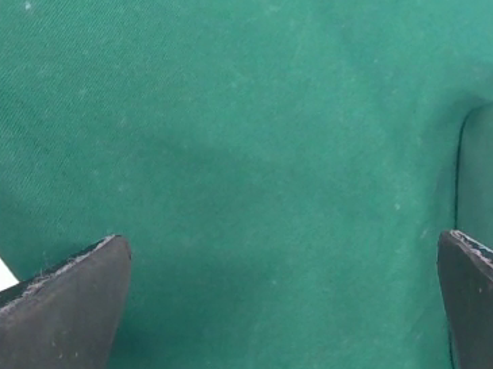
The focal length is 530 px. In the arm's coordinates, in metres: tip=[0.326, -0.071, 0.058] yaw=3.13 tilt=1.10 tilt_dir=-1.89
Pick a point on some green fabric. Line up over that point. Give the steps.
Green fabric: pixel (205, 43)
Spot straight below the gripper: (218, 243)
Offset right in the picture ≈ -0.009 m
Offset up in the picture ≈ 0.072 m
Picture right, in the arm's axes = (cos(yaw), sin(yaw)) = (cos(3.13), sin(3.13)) = (-1.000, 0.012)
Picture up, in the arm's axes = (-sin(yaw), cos(yaw)) = (-0.012, -1.000)
Move = offset right × picture right + offset up × picture up = -0.009 × (-1.000, 0.012) + 0.072 × (-0.012, -1.000) = (0.008, -0.072) m
Target = tip + move = (0.326, -0.071) + (0.008, -0.072) = (0.334, -0.143) m
Distance to move = √(0.008² + (-0.072)²) = 0.072 m
Lined up before moving (within 0.02 m)? 0.072 ≥ 0.02, so no
